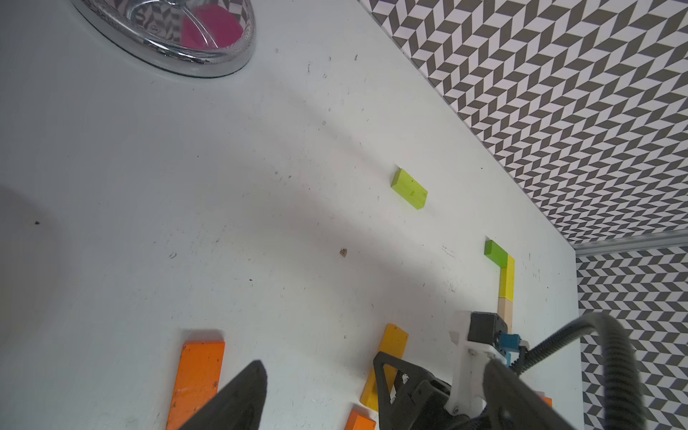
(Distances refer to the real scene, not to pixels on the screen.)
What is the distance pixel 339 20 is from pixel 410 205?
29.4 cm

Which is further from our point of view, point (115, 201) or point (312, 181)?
point (312, 181)

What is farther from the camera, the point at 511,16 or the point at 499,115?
the point at 499,115

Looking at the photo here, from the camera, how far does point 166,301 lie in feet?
0.652

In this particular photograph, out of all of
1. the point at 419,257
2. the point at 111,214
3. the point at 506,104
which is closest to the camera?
the point at 111,214

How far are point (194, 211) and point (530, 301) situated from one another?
0.667 metres

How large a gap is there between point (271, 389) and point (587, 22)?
0.623m

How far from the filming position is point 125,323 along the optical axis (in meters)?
0.183

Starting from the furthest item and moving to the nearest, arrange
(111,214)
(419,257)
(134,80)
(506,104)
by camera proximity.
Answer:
(506,104)
(419,257)
(134,80)
(111,214)

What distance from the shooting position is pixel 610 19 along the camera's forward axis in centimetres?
35.3

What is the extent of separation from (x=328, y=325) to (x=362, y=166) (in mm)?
205

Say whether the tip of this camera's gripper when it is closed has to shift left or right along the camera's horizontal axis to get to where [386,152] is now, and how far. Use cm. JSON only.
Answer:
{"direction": "right", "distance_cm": 3.9}

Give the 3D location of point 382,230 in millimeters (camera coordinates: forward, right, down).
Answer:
(346, 30, 3)

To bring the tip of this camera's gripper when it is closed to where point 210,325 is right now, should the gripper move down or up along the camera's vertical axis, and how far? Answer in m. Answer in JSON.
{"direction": "down", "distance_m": 0.030}

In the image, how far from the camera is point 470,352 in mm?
223

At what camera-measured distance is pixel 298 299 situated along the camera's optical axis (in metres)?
0.260

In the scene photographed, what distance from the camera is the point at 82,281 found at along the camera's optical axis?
17.5cm

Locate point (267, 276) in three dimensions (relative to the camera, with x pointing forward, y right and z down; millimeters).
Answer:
(246, -97, 46)

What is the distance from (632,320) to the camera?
0.662 metres

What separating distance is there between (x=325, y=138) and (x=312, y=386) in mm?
275

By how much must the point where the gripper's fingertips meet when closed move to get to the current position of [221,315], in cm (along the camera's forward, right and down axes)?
(12.2, -12.8, 2.4)

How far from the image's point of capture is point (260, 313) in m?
0.236

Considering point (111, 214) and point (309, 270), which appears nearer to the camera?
point (111, 214)

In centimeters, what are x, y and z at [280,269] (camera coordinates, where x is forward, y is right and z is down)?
(25.5, -8.6, 4.2)

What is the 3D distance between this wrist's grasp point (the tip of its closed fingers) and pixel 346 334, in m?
0.201

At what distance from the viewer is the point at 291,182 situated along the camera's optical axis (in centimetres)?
28.1

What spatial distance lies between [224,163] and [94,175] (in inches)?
3.64
